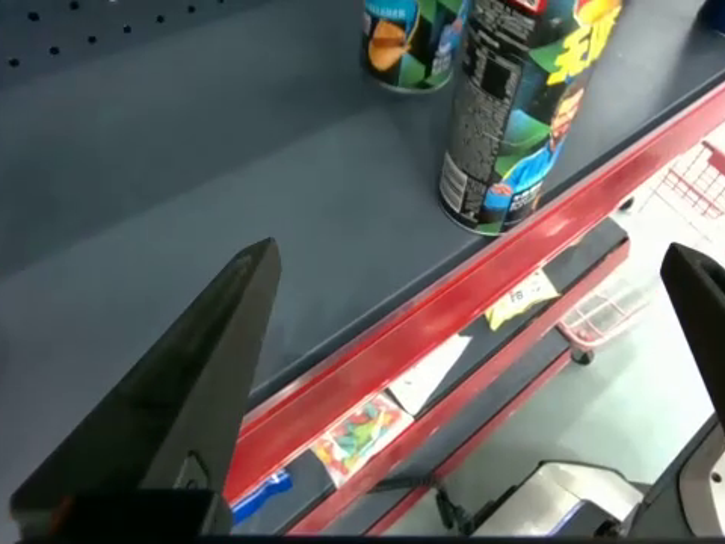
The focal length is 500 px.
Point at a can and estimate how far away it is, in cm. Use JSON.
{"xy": [536, 40], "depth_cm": 21.2}
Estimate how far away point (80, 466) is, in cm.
6.8
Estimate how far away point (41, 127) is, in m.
0.32
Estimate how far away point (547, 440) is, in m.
1.22
